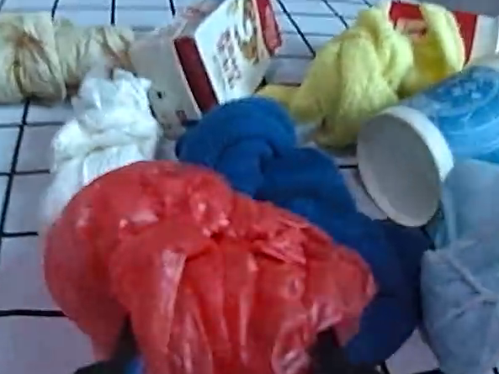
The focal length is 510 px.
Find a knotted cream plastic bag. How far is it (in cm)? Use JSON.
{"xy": [23, 59], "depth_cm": 24.1}
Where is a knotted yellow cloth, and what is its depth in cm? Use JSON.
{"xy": [367, 76], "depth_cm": 22.4}
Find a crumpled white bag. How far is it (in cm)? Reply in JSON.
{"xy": [103, 125], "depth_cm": 19.6}
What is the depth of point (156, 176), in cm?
12.8
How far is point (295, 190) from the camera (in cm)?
18.0
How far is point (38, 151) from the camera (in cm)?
23.4
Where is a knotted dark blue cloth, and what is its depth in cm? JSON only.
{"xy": [290, 176], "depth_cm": 18.2}
